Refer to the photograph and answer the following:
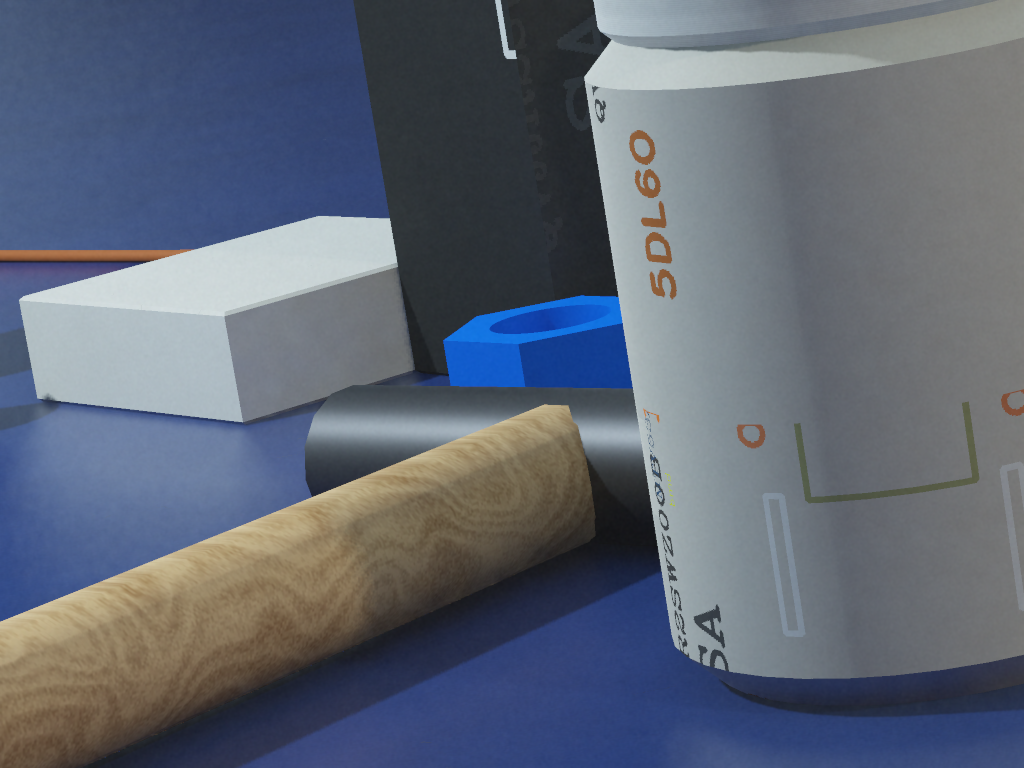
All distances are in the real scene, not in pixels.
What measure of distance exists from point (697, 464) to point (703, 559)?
0.015m

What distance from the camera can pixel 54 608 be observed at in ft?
1.912

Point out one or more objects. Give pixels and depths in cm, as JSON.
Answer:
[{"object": "hammer", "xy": [328, 560], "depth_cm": 61.3}]

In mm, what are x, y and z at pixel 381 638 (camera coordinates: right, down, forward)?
(-21, 42, 636)

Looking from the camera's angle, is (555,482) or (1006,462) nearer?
(1006,462)

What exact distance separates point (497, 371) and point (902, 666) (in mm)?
230

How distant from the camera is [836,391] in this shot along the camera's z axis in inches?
21.24

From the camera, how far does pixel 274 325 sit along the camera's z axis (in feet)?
2.728

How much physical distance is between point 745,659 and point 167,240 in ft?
1.881

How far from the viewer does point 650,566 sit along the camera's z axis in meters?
0.654

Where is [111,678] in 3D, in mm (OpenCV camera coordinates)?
(-59, 44, 577)

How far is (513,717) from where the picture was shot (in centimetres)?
57.8

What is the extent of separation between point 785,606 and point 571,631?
0.076 metres

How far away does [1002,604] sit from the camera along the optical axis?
0.545m

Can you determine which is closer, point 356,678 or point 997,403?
point 997,403

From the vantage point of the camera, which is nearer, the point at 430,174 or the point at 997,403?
the point at 997,403

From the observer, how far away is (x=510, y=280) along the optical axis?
2.680 ft

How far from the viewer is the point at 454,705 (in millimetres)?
590
